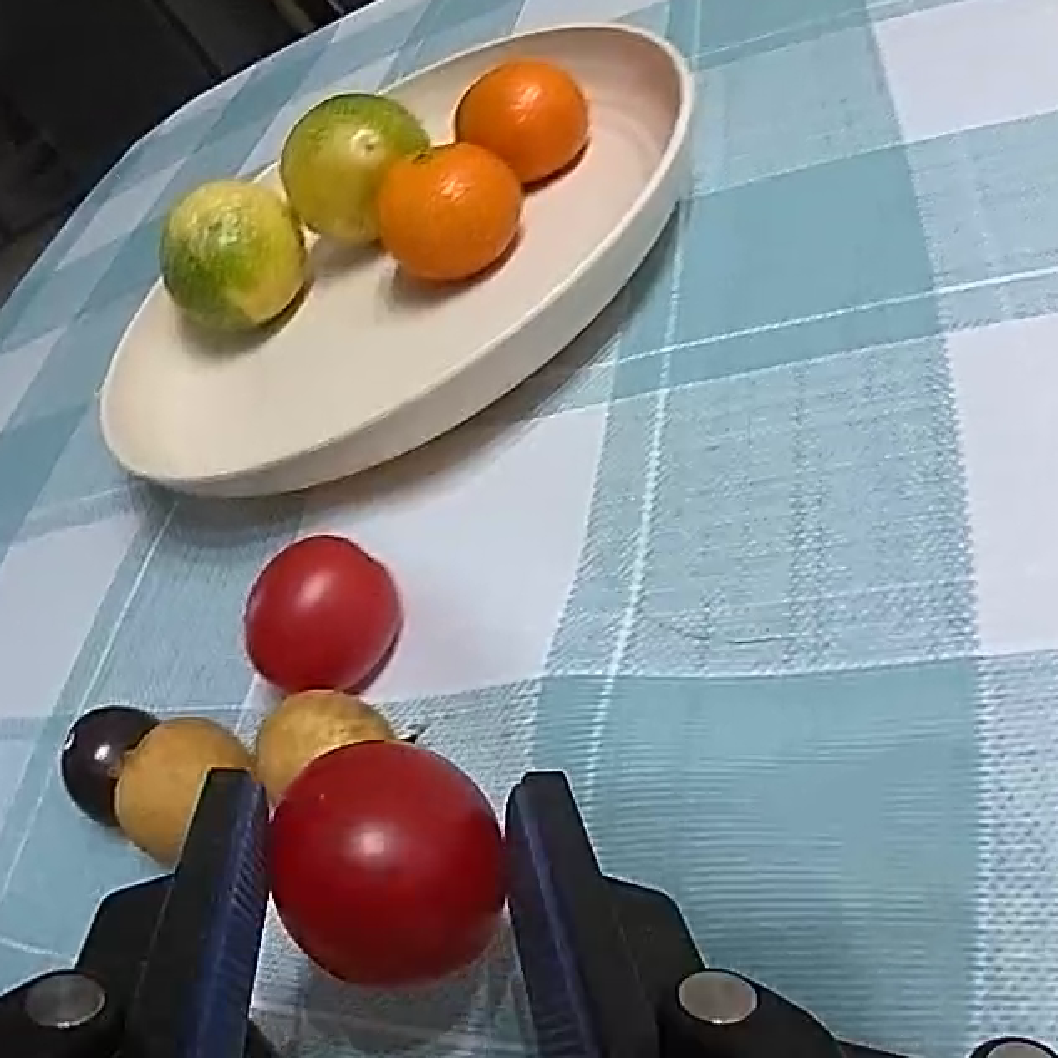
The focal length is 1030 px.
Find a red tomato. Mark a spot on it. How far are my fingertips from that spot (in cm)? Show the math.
Where the fingertips would meet: pixel (391, 844), depth ≈ 12.9 cm
Red tomato: pixel (390, 863), depth ≈ 10.7 cm
Forward = object depth − fingertip depth = 10.7 − 12.9 = -2.2 cm
Right of the fingertips ≈ 0.0 cm
Down from the fingertips ≈ -0.4 cm
Distance = √(forward² + right² + down²) = √((-2.2)² + 0.0² + (-0.4)²) = 2.2 cm
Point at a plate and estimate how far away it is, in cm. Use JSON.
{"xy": [336, 442], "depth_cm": 22.0}
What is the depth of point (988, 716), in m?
0.127
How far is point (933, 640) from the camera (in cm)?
13.9
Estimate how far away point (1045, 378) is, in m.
0.152
